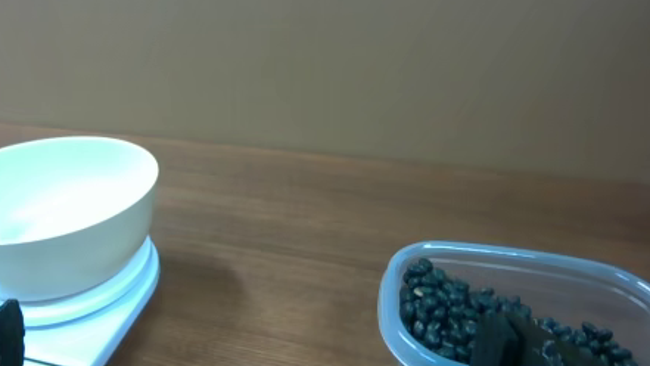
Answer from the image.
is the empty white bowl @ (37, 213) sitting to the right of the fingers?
No
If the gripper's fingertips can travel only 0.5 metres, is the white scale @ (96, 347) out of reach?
No
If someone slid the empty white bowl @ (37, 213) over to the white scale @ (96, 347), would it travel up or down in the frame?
down
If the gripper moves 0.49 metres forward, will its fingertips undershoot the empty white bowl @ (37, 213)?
No
